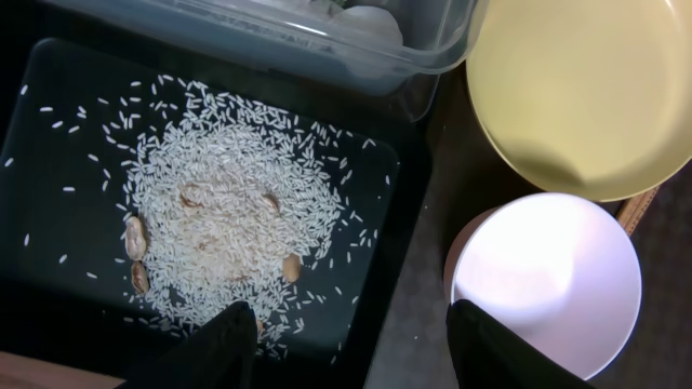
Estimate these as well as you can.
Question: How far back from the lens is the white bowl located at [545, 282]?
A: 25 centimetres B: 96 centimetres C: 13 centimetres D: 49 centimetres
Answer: A

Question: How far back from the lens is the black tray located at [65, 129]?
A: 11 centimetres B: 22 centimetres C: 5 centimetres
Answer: B

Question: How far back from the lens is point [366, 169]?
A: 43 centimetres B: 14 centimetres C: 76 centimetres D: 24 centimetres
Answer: D

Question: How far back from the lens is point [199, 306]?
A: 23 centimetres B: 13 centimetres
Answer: A

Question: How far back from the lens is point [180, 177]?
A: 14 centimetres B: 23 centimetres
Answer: B

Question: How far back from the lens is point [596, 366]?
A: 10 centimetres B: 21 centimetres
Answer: B

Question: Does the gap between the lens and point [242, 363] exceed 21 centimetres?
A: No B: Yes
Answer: A

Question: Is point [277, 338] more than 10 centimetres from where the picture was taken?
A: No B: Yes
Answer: B

